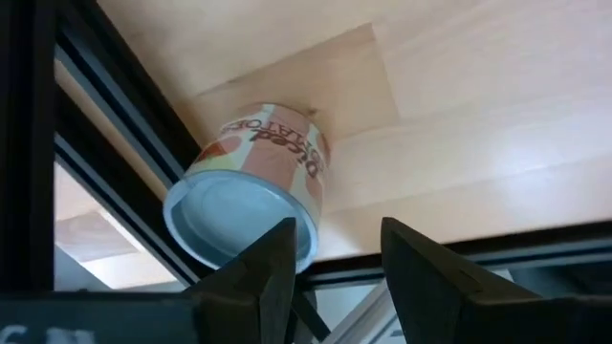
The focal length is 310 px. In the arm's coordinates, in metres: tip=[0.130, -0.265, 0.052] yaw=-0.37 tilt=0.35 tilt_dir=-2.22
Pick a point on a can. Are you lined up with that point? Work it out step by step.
Can: pixel (281, 151)
Spot straight below the gripper: (341, 133)
Offset right in the picture ~ -0.024 m
Offset up in the picture ~ 0.011 m, after correcting for the viewing angle (in raw pixels, the point is below the landing spot)
Picture right, in the arm's axes = (cos(yaw), sin(yaw)) = (cos(-0.37), sin(-0.37)) = (0.932, -0.362)
Picture up, in the arm's axes = (-sin(yaw), cos(yaw)) = (0.362, 0.932)
Move = offset right * picture right + offset up * picture up = -0.024 * (0.932, -0.362) + 0.011 * (0.362, 0.932) = (-0.018, 0.019) m
Target = tip + move = (0.130, -0.265) + (-0.018, 0.019) = (0.112, -0.246) m
Length of the move = sqrt((-0.018)**2 + 0.019**2) = 0.026 m
Lined up (within 0.02 m)? 0.026 >= 0.02, so no
